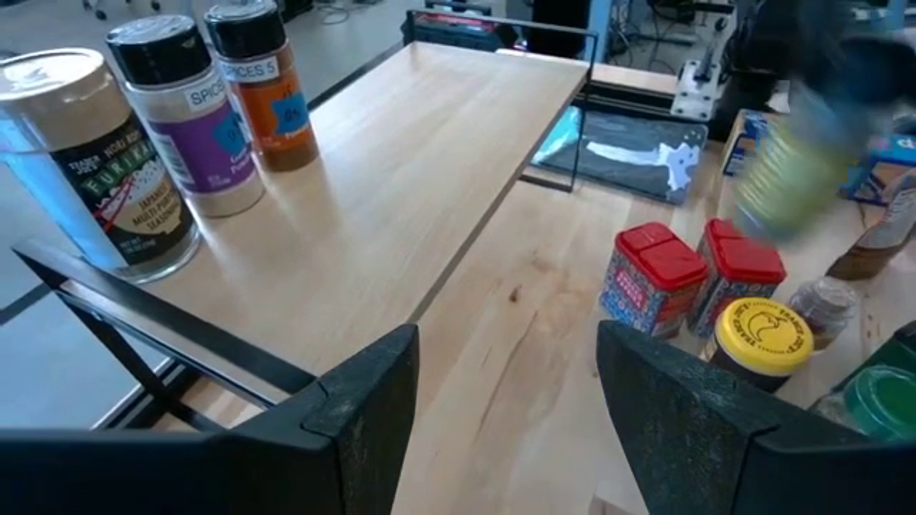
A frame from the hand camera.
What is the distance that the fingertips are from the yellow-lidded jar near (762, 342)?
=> Approx. 22.6 cm
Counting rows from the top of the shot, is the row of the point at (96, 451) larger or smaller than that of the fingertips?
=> Larger
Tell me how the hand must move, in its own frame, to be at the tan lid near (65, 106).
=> Left by 18.2 cm, up by 5.1 cm, forward by 11.1 cm
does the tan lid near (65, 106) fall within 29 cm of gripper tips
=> Yes
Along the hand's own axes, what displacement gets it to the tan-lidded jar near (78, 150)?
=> Left by 18.4 cm, up by 3.2 cm, forward by 11.5 cm
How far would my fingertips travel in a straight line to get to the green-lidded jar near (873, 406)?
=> Approx. 24.7 cm
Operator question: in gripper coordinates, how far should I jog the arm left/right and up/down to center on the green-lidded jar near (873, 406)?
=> Right by 20.3 cm, down by 9.7 cm
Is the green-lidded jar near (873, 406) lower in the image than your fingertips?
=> Yes
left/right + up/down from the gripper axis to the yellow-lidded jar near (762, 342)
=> Right by 16.2 cm, down by 7.8 cm
